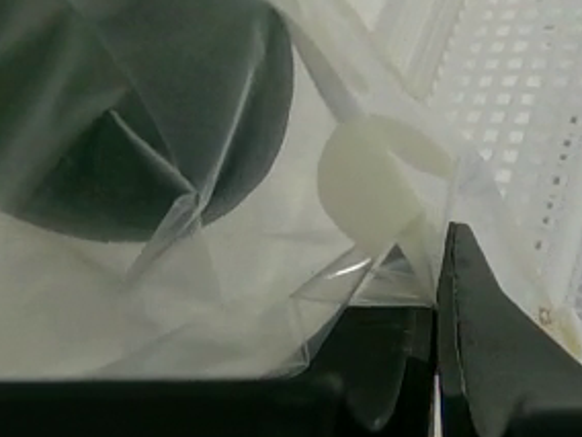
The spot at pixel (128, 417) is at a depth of 4 centimetres.
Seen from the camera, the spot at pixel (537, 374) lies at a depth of 8 centimetres.
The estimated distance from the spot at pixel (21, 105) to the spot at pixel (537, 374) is 10 centimetres.
